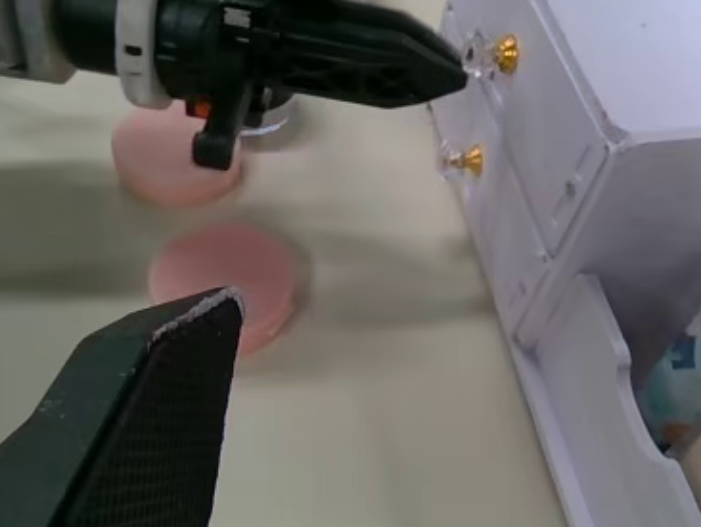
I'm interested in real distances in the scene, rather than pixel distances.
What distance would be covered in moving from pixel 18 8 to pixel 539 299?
0.644ft

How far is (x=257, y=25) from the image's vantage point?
239mm

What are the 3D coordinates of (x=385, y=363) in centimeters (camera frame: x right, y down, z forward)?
(1.4, 3.8, 29.1)

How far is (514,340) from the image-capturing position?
28.8cm

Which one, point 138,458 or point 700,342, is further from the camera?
point 700,342

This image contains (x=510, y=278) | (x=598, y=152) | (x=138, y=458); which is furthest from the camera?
(x=510, y=278)

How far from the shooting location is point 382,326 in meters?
0.301

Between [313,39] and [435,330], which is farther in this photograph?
[435,330]

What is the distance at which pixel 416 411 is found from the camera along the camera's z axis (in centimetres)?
28.0

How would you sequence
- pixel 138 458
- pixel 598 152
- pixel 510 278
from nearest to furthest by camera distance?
1. pixel 138 458
2. pixel 598 152
3. pixel 510 278

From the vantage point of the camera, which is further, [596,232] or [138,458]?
[596,232]

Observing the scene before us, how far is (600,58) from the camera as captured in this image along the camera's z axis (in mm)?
225

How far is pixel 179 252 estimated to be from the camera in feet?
0.979

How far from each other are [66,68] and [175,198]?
0.071m

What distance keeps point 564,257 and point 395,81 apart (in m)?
0.081

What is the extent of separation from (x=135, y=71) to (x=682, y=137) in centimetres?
16.9

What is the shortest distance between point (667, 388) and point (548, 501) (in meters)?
0.065

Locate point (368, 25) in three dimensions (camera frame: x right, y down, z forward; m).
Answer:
(0.006, -0.077, 0.244)

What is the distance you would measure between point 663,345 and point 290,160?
18.1 centimetres

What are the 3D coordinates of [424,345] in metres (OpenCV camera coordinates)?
(0.030, 0.032, 0.297)

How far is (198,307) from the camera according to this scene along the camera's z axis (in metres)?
0.092

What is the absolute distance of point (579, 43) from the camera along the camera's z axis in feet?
0.750

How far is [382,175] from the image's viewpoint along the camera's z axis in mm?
351
